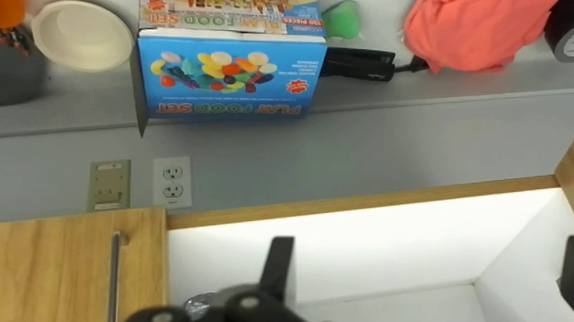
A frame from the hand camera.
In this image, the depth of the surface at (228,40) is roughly 0.75 meters.
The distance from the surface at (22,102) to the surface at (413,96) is 0.77 meters.
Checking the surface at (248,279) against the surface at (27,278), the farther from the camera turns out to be the surface at (248,279).
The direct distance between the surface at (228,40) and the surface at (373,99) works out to 0.38 meters.
